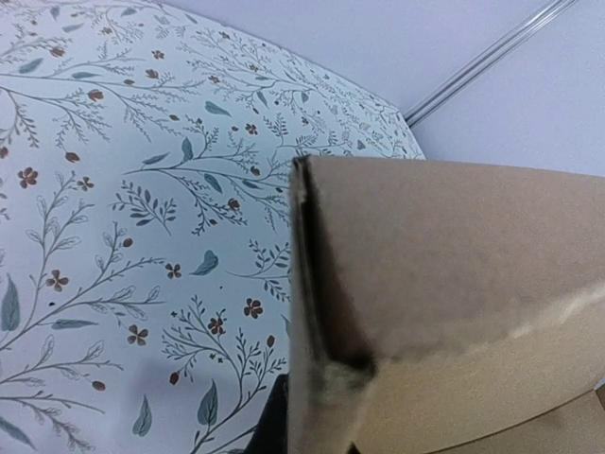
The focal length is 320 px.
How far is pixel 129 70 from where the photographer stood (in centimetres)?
27.3

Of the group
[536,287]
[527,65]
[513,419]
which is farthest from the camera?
[527,65]

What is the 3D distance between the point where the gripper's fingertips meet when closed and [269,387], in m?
0.146

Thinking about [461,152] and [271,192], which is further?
[461,152]

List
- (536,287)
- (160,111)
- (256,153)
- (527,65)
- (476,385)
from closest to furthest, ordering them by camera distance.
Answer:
(536,287), (476,385), (160,111), (256,153), (527,65)

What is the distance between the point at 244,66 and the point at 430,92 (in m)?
0.534

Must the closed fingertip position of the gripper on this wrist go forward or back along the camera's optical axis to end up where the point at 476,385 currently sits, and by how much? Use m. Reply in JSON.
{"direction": "forward", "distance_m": 0.031}

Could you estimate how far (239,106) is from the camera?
0.355 meters

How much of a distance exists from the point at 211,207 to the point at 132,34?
240 millimetres

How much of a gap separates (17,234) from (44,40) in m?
0.213

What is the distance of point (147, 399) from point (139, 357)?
2.8 cm

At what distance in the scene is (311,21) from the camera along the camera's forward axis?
1.557ft

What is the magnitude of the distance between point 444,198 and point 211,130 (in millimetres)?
283

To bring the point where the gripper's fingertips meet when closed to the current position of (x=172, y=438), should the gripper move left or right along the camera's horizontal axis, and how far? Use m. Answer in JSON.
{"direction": "left", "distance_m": 0.079}

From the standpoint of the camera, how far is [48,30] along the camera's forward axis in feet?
0.731

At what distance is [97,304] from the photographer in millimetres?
172

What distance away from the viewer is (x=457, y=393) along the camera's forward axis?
0.124 meters

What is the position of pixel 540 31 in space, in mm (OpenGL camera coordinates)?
(573, 454, -526)

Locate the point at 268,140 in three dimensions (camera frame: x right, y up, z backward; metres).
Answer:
(-0.035, 0.093, -0.359)

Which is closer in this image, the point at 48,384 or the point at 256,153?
the point at 48,384

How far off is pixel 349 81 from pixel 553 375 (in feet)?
2.056

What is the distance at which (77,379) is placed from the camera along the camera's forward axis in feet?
0.465

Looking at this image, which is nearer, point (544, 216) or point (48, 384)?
point (544, 216)

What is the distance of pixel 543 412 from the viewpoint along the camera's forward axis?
16.9cm

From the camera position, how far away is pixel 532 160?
0.568 meters

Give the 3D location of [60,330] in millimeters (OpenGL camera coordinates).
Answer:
(-143, -64, -148)

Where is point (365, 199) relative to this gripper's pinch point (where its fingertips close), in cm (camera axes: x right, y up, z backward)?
(1.3, 5.7, 2.8)
